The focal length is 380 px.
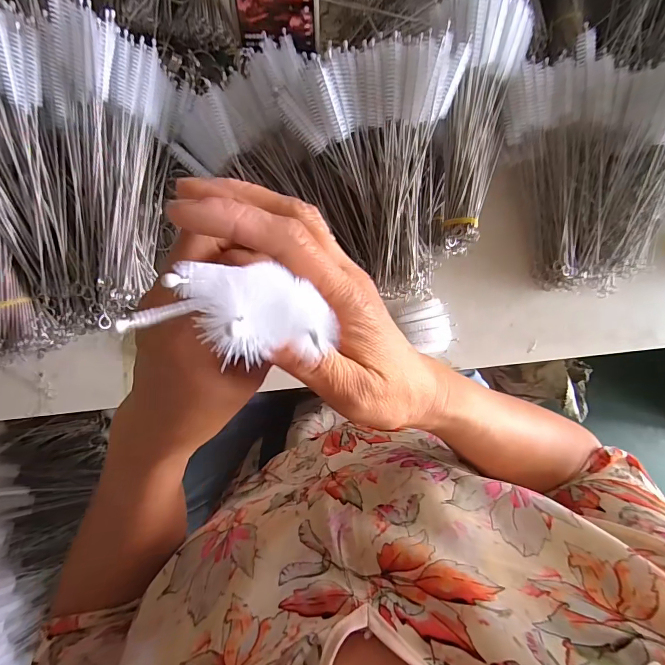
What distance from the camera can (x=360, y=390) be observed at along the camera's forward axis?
6.11 inches

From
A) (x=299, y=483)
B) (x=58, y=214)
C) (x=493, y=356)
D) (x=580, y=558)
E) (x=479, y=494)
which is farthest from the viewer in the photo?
(x=493, y=356)

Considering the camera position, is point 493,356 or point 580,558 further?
point 493,356

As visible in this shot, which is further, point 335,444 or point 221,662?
point 335,444

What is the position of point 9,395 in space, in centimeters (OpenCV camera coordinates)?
(-29.2, 5.8, 35.0)

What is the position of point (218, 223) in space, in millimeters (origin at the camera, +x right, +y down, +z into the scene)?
(-40, -38, 137)

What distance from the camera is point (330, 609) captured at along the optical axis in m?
0.19

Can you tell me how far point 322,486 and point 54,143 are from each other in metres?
0.33

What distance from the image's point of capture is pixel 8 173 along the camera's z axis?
30.2 cm

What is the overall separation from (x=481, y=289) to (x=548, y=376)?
0.60 meters

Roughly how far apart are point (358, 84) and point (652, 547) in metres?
0.37

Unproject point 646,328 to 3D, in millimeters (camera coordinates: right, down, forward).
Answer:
(385, -4, 448)

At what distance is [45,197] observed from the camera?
312 mm

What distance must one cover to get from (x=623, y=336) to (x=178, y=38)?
0.57m

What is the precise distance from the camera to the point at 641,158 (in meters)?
0.36

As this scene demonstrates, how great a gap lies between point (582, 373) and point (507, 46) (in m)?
0.90

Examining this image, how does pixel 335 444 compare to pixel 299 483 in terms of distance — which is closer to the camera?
pixel 299 483

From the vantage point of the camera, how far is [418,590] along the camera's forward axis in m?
0.18

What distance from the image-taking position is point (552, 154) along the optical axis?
1.272ft

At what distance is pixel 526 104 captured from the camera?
36.0 cm

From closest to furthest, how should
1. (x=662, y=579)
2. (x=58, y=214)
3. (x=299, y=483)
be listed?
(x=662, y=579) < (x=299, y=483) < (x=58, y=214)

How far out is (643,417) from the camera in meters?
1.27

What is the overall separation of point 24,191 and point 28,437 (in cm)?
53.0
